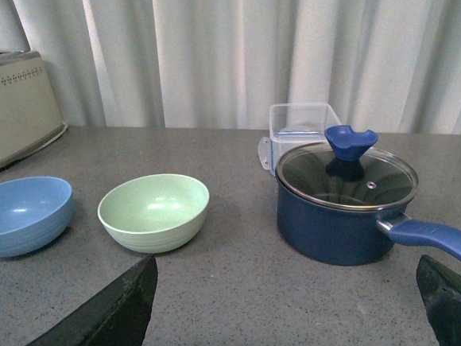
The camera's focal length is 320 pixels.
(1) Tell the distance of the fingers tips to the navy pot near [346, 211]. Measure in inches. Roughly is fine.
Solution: About 9in from the navy pot near [346, 211].
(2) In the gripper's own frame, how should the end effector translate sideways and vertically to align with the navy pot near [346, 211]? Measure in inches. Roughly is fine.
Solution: You'd move 3in right and 4in down.
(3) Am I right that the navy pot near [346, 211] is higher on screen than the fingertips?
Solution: Yes.
